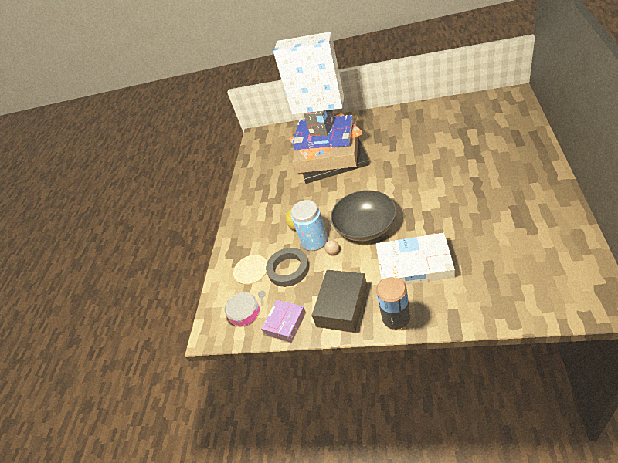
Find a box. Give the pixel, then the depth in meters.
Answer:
(283,320), 1.122 meters

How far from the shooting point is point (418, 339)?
1042 millimetres

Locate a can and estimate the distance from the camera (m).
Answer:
[393, 302], 0.987 m

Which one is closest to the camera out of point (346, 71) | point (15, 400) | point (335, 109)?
point (346, 71)

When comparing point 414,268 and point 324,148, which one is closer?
point 414,268

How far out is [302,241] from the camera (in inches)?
50.02

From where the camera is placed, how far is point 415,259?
114.9 centimetres

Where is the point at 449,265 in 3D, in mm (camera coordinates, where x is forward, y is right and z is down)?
(1115, 338, 81)

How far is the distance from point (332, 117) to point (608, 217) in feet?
2.64

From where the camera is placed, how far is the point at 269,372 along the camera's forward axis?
5.776ft

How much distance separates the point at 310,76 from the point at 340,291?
62.3cm

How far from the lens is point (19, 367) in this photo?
2054mm

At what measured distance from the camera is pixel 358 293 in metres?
1.10

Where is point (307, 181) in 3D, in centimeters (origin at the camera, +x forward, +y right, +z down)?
(148.4, -0.6, -15.9)

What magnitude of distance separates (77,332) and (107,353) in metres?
0.23

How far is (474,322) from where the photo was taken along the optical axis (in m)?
1.04

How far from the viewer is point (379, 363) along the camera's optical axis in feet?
5.52

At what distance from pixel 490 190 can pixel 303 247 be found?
0.54m

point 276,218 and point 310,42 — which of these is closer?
point 310,42
